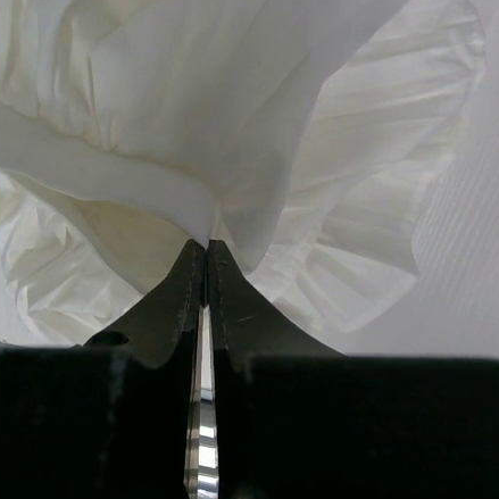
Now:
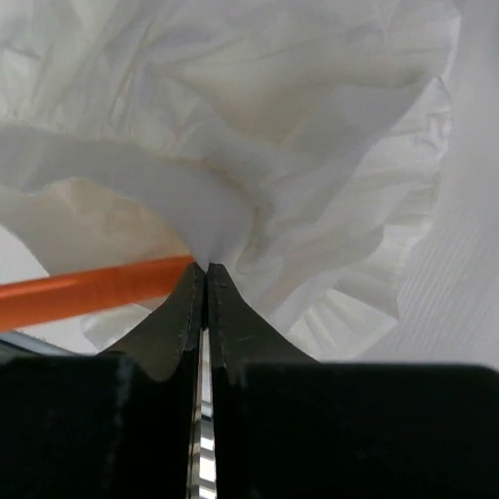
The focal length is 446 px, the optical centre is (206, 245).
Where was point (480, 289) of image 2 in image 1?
out of view
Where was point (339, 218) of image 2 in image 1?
[342, 171]
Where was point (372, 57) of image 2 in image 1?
out of view
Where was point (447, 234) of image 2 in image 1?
[484, 174]
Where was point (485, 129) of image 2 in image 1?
out of view
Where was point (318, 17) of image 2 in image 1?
out of view
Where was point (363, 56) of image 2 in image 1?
out of view
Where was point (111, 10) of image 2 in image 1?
out of view
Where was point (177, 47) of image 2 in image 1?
out of view
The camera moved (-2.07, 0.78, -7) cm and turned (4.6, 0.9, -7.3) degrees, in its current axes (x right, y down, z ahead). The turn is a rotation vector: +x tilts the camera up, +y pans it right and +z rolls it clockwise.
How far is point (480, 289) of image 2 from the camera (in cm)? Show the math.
Match in image 1: out of view, so can't triangulate
Depth by eye: about 32.3 cm
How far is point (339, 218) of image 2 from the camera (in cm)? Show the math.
Match in image 1: (342, 171)
Lens distortion: small
Without the rotation = (342, 171) rotated by (-4.6, -0.9, 7.3) degrees = (339, 225)
Shift in y = 225 - 218 = 7 px, too small to triangulate
Depth by eye: about 30.1 cm
